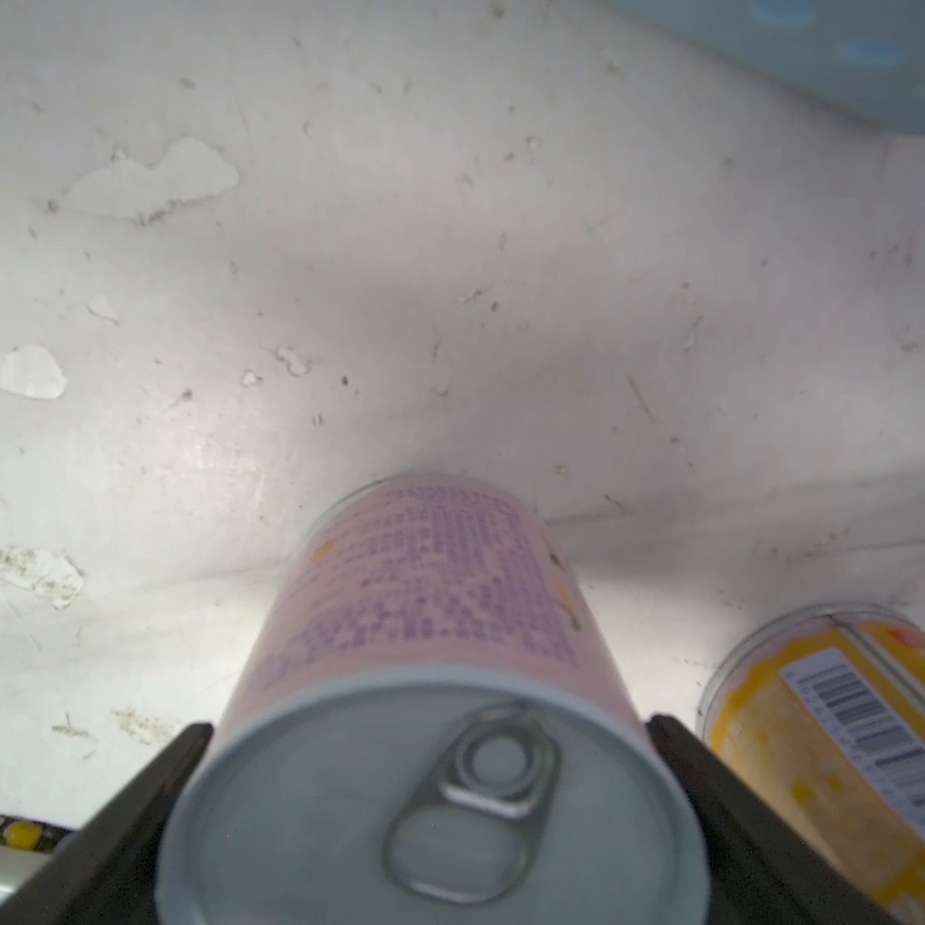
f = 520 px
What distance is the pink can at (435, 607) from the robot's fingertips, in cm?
3.7
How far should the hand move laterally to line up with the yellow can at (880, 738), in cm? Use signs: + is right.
8.9
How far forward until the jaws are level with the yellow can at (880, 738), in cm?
0.6
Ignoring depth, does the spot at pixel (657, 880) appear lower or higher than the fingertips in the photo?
lower
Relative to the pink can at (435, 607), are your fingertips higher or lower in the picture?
lower
